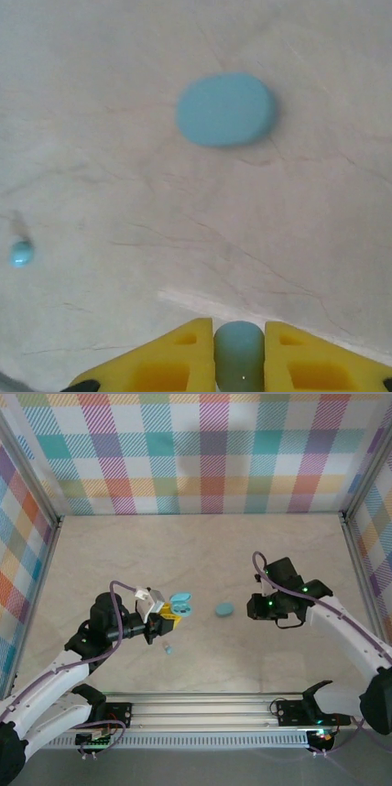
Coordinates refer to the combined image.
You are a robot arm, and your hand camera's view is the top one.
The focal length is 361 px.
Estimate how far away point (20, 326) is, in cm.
32.3
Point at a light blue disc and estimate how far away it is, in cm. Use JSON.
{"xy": [225, 111], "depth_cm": 20.7}
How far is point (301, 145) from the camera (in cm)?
21.6
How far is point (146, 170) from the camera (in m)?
0.259
